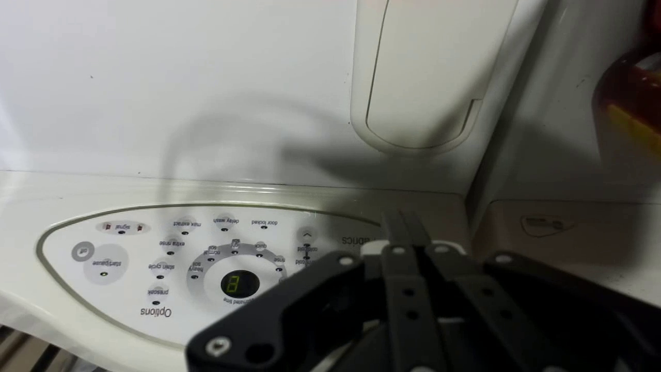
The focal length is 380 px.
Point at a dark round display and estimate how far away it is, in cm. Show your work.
Location: (240, 284)
Opposite edges: (220, 284), (260, 284)
Apparent size = 260 − 220 = 40 px
Physical size ≈ 3.5 cm
Distance from the camera = focal length × physical size / apparent size = 380 × 3.5 / 40 = 33.2 cm
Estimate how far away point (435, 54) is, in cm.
31.3
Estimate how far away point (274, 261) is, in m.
0.358
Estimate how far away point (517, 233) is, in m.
0.413
